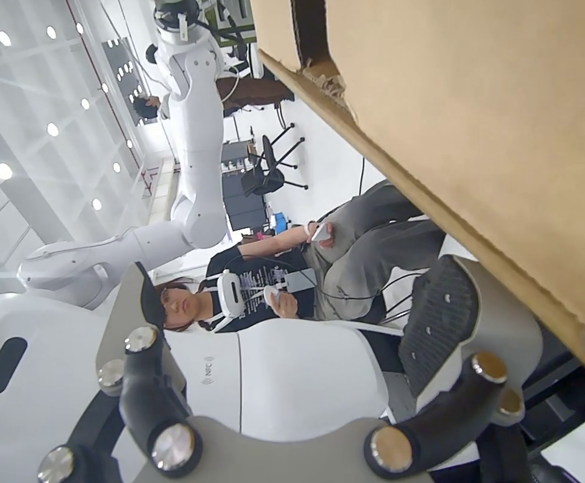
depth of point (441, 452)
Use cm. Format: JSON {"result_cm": 5.4}
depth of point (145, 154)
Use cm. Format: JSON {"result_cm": 635.2}
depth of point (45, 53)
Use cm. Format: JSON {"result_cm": 458.7}
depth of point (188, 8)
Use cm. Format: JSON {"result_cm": 38.6}
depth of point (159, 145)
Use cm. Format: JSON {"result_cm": 625.3}
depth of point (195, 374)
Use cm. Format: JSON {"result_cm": 35.2}
